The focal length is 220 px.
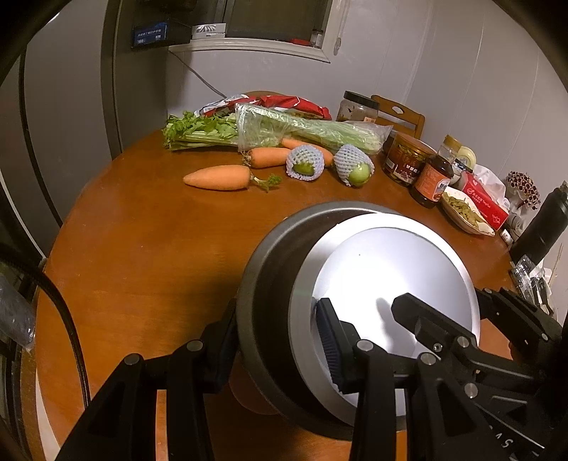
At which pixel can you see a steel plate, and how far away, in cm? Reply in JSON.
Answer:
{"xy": [390, 279], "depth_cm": 12.9}

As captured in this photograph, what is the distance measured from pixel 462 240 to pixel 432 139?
1.069m

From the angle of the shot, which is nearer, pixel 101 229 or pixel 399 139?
pixel 101 229

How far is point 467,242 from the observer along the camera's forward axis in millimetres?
315

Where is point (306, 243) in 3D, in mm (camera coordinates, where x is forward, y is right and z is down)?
(125, 14, -2)

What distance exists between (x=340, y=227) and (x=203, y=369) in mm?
86

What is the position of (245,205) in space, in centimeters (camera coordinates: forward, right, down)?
(25.7, -4.4, -5.1)

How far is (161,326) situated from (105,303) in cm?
6.3

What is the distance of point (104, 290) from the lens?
15.0 cm

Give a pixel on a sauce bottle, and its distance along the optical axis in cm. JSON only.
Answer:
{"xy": [431, 177], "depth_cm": 31.5}

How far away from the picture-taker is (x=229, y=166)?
0.257 metres

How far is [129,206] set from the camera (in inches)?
8.82

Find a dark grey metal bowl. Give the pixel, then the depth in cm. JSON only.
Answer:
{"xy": [269, 269], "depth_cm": 11.1}

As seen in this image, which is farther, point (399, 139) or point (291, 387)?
point (399, 139)

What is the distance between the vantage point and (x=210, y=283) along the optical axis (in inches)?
7.11

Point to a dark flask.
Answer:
(543,223)

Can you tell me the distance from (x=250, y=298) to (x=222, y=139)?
1.001ft

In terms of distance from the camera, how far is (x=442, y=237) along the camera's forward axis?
0.302 meters

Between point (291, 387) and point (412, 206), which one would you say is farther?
point (412, 206)

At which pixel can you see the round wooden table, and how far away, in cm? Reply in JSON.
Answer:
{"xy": [141, 248], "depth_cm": 18.9}

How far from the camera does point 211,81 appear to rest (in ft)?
2.982

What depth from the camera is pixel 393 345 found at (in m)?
0.118
